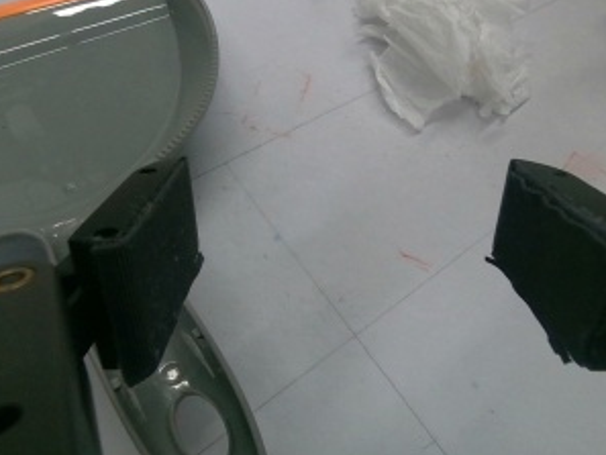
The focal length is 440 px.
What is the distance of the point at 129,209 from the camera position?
0.079m

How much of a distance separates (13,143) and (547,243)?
0.655ft

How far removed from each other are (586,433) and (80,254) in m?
0.173

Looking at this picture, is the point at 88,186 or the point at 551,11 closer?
the point at 88,186

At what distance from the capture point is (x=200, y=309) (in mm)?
161

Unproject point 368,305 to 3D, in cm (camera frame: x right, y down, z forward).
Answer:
(2.5, 2.9, 16.7)

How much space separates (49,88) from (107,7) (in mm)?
59

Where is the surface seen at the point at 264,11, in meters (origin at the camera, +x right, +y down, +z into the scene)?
(-0.021, -0.118, 0.242)

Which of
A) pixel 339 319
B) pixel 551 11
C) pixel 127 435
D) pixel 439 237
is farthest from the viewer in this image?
pixel 551 11

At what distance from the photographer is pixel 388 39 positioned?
218 millimetres

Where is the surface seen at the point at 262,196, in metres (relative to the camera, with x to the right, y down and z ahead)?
(-0.017, -0.013, 0.186)

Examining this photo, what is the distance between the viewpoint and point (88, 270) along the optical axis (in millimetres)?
71

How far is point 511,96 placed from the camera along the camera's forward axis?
0.220 meters

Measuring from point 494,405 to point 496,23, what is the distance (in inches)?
6.67

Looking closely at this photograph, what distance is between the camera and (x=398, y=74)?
22.1cm

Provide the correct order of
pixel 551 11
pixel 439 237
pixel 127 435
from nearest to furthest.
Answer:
pixel 127 435
pixel 439 237
pixel 551 11

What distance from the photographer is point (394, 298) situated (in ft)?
0.555

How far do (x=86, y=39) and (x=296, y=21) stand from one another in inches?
4.18

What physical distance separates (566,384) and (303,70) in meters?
0.181

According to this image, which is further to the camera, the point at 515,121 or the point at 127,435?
the point at 515,121

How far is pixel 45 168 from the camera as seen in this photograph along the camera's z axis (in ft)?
0.601

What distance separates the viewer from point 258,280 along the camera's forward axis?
0.168 metres
